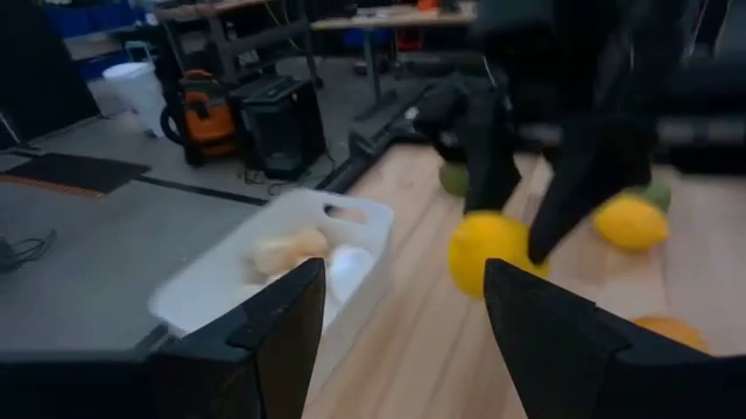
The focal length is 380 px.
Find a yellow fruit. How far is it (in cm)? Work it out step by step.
Pixel: (491, 234)
Edge pixels: (447, 265), (527, 239)
Apparent size = sqrt((527 - 447)^2 + (265 - 239)^2) = 84 px
Physical size: about 4.6 cm
Distance from the camera = focal length * physical size / apparent size = 380 * 4.6 / 84 = 20.8 cm
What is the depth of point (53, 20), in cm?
368.3
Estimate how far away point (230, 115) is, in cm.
247.1
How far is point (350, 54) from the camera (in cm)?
450.0
